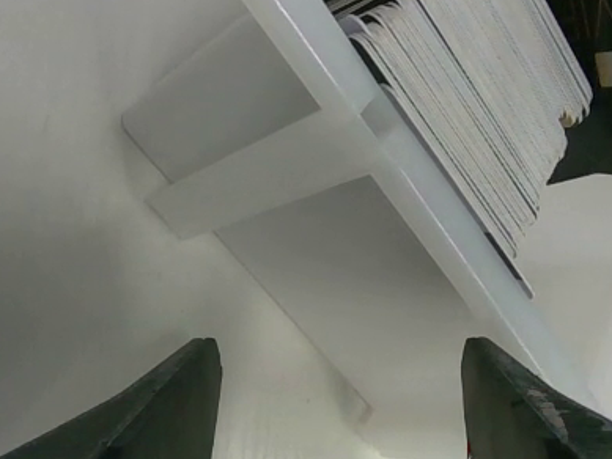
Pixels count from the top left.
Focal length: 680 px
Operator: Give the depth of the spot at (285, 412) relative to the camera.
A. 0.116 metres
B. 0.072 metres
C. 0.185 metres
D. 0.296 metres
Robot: C
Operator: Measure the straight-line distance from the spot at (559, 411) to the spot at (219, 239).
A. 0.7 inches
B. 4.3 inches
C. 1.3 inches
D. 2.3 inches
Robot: B
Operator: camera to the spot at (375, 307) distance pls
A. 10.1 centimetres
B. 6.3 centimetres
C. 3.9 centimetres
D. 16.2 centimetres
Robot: D
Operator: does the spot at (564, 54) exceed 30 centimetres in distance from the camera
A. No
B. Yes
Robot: A
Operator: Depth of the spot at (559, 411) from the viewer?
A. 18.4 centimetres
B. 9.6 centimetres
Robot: B
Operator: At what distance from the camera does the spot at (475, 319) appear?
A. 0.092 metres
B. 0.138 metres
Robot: B
